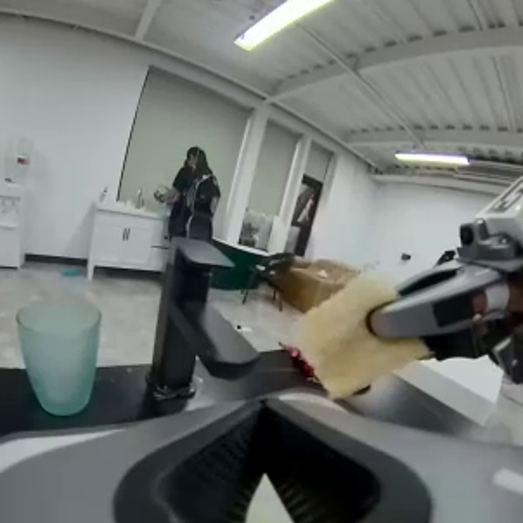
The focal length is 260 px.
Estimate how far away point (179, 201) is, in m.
2.565
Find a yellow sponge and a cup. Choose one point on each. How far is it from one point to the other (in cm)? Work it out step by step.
Yellow sponge: pixel (338, 342), depth ≈ 19.9 cm
Cup: pixel (61, 333), depth ≈ 18.6 cm
Gap across the image ≈ 22.9 cm
Depth gap = 19.9 − 18.6 = 1.3 cm
Straight-line distance = √(gap across the image² + depth gap²) = √(22.9² + 1.3²) = 22.9 cm
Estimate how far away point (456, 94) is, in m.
2.063
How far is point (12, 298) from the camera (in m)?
1.661
